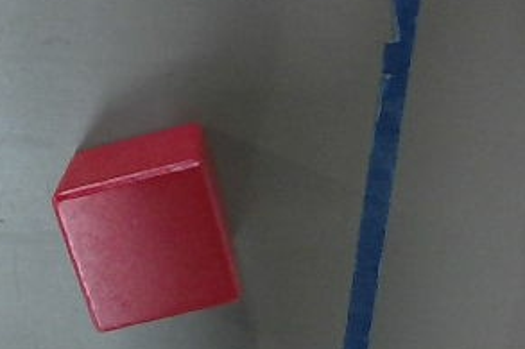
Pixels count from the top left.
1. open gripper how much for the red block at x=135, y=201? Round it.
5 cm
